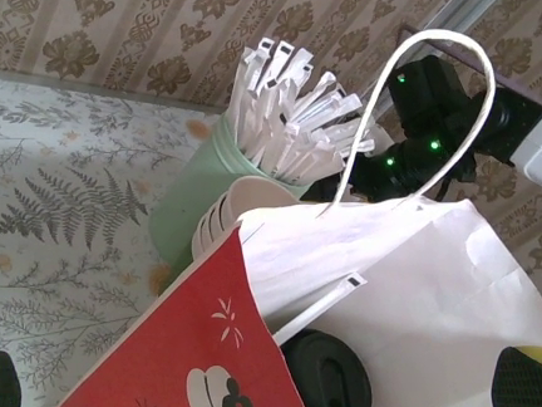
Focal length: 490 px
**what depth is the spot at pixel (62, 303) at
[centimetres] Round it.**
41 cm

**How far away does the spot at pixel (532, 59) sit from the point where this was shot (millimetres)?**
762 mm

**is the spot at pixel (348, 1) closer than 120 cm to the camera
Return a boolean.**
true

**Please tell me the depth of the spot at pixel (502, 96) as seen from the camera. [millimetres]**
460 mm

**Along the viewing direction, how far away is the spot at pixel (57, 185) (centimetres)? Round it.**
48 cm

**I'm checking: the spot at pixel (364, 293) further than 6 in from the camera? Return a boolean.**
true

